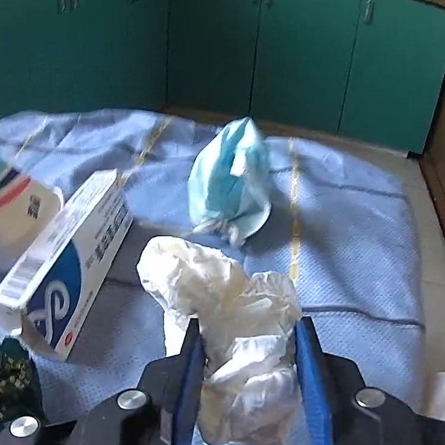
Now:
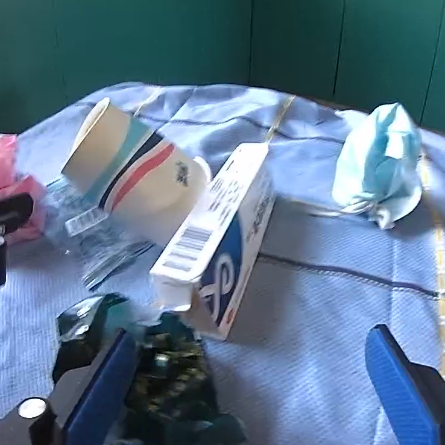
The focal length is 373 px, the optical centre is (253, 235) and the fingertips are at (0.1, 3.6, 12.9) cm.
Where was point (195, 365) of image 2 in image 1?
[15, 375]
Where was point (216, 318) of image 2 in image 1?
[50, 340]
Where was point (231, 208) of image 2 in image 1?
[66, 238]
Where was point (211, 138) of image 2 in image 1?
[83, 167]
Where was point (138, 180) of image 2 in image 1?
out of view
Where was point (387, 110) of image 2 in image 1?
[236, 127]
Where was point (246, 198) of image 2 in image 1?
[84, 227]
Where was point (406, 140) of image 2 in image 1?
[251, 156]
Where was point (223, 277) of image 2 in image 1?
[55, 302]
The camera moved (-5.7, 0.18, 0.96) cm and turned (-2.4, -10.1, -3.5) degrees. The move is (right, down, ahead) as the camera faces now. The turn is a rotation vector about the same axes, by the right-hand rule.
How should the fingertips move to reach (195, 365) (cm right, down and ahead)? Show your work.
Same point in image 1: (15, 375)
Lens distortion: too large to triangulate
Depth by eye: about 13.1 cm
Right of the camera: about -2.2 cm
Down from the camera: about 4.8 cm
From the fingertips = (right, down, depth) - fingertips = (-2.2, 4.8, 13.1) - (0.1, 3.6, 12.9) = (-2.3, 1.2, 0.2) cm
Would the fingertips close on that exact spot? maybe
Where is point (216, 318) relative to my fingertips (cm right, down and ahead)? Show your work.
Same point in image 1: (50, 340)
Lens distortion: too large to triangulate
Depth by eye: about 16.9 cm
Right of the camera = (x - centre x) * depth / focal length = (216 - 253) * 16.9 / 373 = -1.7 cm
Down from the camera = (y - centre y) * depth / focal length = (318 - 235) * 16.9 / 373 = 3.8 cm
From the fingertips = (right, down, depth) - fingertips = (-1.7, 3.8, 16.9) - (0.1, 3.6, 12.9) = (-1.8, 0.2, 4.0) cm
Would the fingertips close on that exact spot? no
